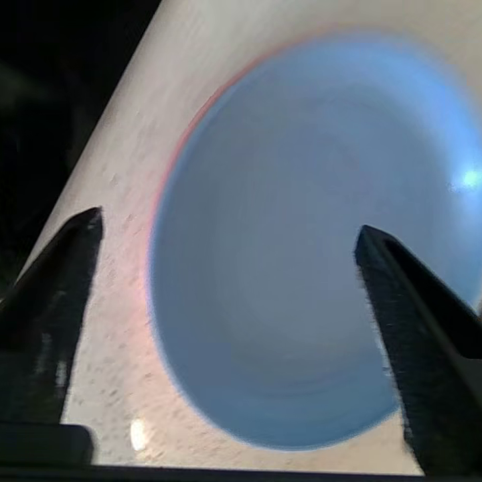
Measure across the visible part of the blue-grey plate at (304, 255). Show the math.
True span ≈ 20.9 cm
Edges: (194, 407), (439, 71)
Span in the image = sqrt((439 - 194)^2 + (407 - 71)^2) = 416 px
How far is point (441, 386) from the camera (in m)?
0.078
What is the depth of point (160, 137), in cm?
20.5
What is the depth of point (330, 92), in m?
0.222
